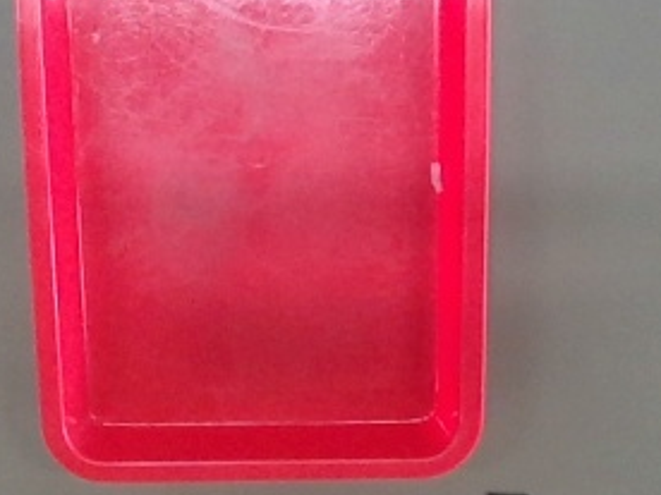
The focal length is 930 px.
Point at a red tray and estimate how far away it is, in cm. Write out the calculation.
Pixel: (257, 89)
Opposite edges: (30, 199), (485, 192)
Span in pixels = √((485 - 30)² + (199 - 192)²) = 455 px
Physical span ≈ 26.3 cm
Distance = focal length · physical span / span in pixels = 930 · 26.3 / 455 = 53.8 cm
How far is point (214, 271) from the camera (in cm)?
56.9
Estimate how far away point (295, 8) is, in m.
0.546
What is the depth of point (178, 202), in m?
0.563
